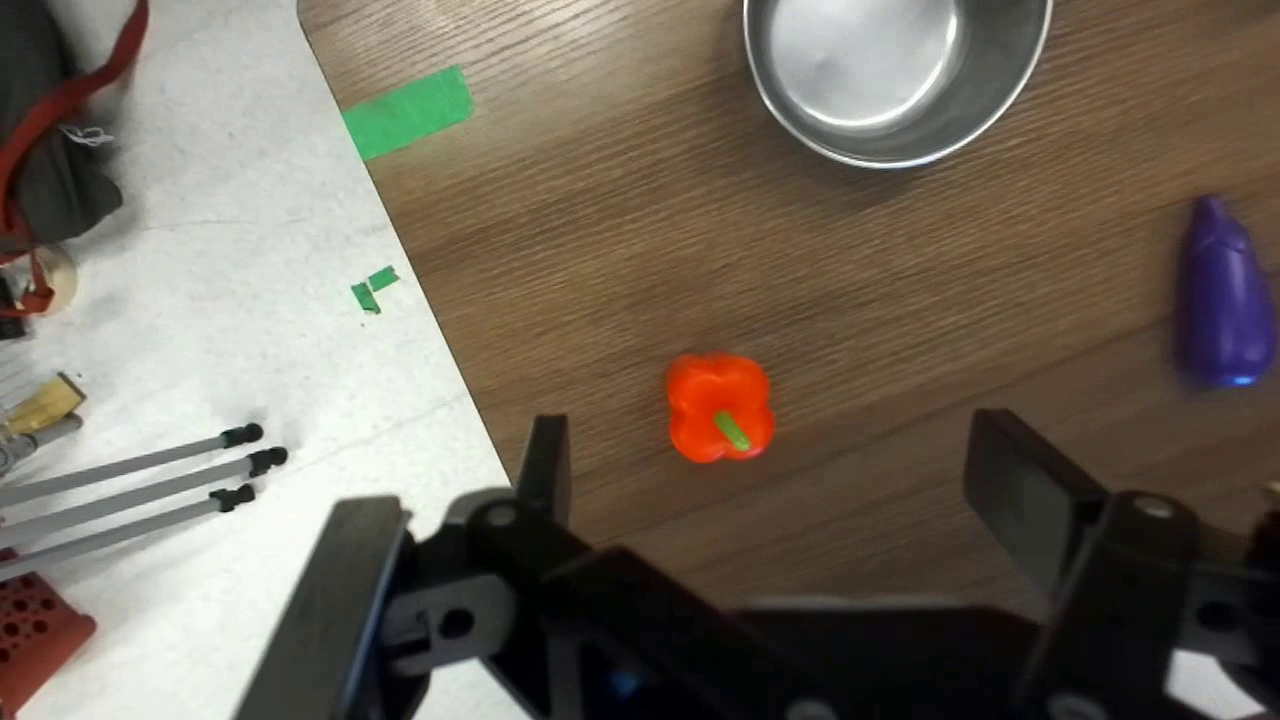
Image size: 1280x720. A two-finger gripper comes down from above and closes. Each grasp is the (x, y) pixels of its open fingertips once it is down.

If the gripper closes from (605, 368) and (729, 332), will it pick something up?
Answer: No

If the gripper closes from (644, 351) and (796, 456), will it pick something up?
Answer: Yes

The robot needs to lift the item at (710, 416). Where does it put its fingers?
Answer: [[646, 430], [792, 380]]

